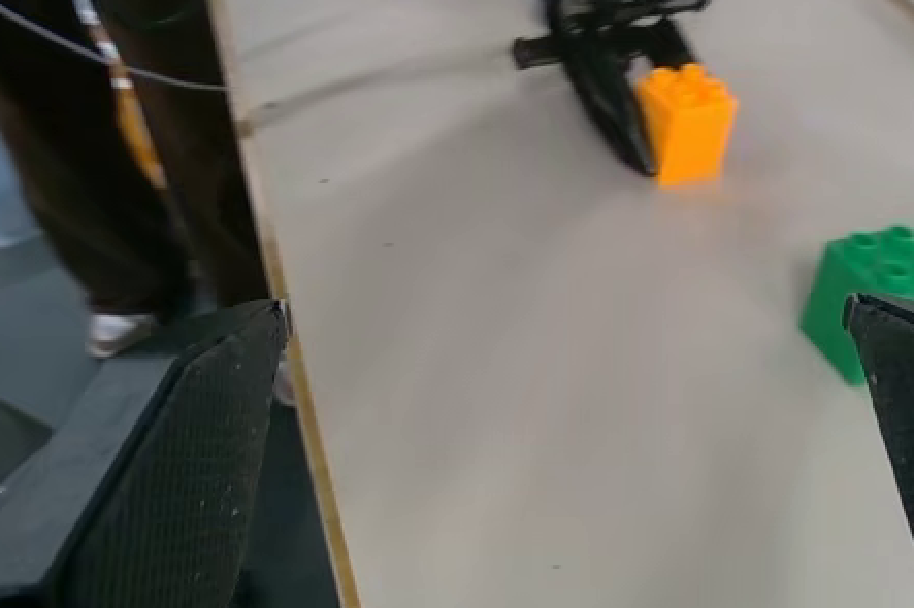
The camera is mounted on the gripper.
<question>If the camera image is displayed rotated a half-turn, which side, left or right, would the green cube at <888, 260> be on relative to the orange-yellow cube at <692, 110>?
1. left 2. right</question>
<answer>1</answer>
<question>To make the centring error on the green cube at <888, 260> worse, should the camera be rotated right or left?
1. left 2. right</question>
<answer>1</answer>
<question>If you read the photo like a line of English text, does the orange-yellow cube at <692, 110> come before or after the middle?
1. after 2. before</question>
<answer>1</answer>
